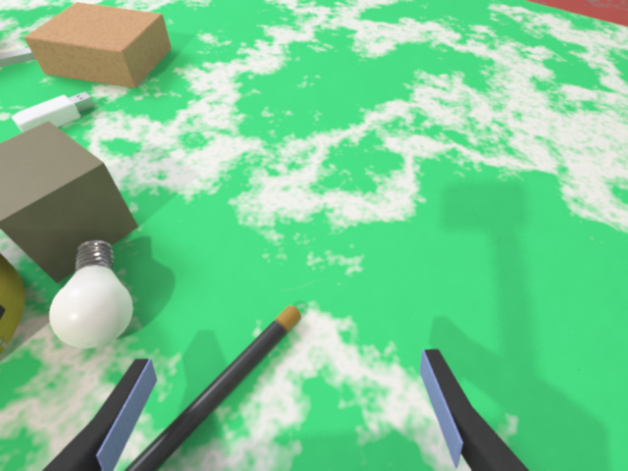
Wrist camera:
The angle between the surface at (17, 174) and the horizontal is 0°.
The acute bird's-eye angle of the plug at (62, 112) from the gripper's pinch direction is 46°.
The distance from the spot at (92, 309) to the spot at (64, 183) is 2 inches.
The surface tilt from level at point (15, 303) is 86°.
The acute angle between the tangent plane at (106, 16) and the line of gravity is 90°.
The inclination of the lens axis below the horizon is 53°.
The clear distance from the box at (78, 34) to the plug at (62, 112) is 1 inch.
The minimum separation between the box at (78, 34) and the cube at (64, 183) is 4 inches.
